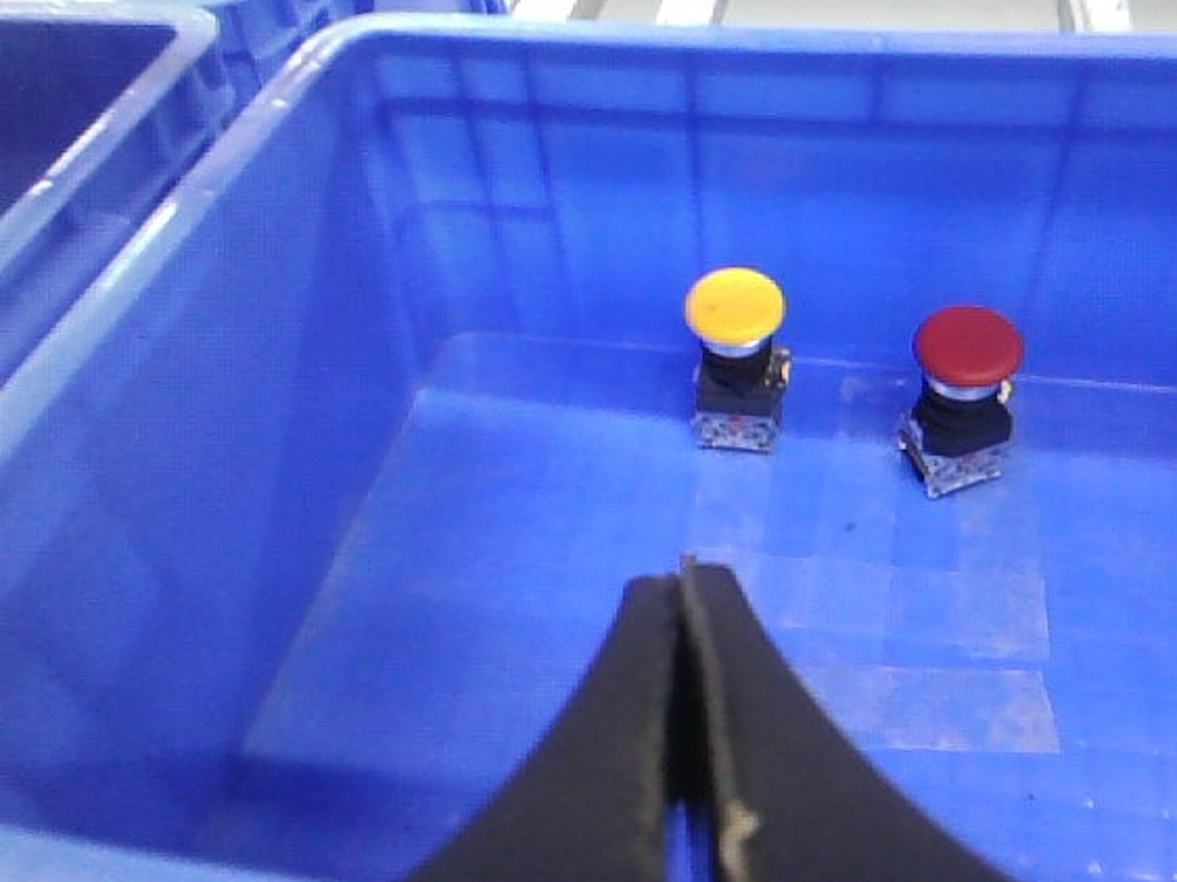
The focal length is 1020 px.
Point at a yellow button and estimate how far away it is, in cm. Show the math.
Pixel: (736, 306)
Opposite edges: (686, 307), (782, 307)
Span in the image = 782 - 686 = 96 px
Actual span ≈ 3.6 cm
Distance = focal length · actual span / span in the image = 1020 · 3.6 / 96 = 38.2 cm
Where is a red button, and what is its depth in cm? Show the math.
Pixel: (968, 347)
Opposite edges: (914, 345), (1023, 345)
Span in the image = 1023 - 914 = 109 px
Actual span ≈ 3.7 cm
Distance = focal length · actual span / span in the image = 1020 · 3.7 / 109 = 34.6 cm
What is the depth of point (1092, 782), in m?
0.327
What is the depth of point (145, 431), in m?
0.291
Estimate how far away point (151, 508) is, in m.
0.296
